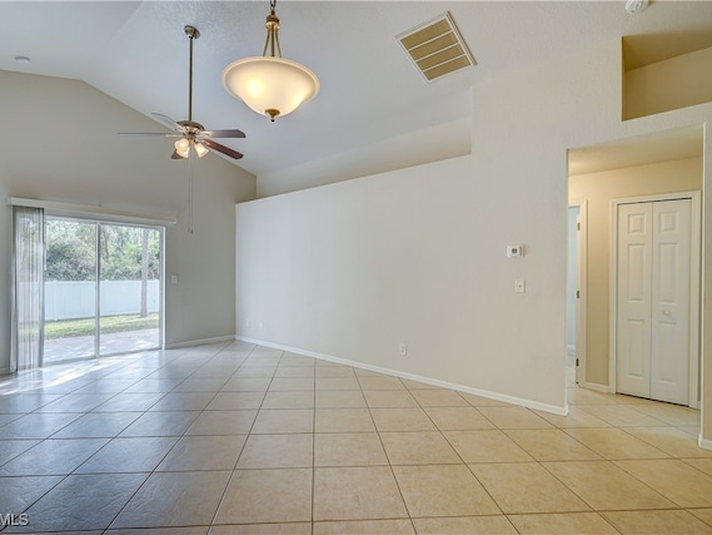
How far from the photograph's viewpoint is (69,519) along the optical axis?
69.0 inches

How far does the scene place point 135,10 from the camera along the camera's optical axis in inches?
132

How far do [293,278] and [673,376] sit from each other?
4.95 meters

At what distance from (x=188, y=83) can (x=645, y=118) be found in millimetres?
5044

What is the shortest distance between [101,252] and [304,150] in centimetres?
365

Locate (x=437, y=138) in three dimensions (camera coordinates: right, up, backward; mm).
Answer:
(1079, 1723, -4356)

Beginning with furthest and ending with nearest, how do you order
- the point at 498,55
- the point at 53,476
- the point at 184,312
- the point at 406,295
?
the point at 184,312
the point at 406,295
the point at 498,55
the point at 53,476

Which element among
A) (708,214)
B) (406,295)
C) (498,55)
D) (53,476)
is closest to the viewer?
(53,476)

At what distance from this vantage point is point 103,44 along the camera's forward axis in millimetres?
3828

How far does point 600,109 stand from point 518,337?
2258 millimetres

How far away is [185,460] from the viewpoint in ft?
7.63

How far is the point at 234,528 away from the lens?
1.73m

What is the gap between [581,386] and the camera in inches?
159

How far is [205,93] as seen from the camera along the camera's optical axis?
4.30 m

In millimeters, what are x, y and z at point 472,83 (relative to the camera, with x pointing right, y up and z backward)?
(1276, 2029, -3610)

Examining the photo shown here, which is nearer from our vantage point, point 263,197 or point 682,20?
point 682,20

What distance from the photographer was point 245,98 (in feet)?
6.37

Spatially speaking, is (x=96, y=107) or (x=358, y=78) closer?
(x=358, y=78)

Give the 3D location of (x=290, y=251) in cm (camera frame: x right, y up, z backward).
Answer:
(-114, 28, -554)

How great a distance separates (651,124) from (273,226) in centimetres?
502

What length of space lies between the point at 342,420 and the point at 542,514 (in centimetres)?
165

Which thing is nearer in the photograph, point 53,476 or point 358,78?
point 53,476

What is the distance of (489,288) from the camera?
3589 millimetres
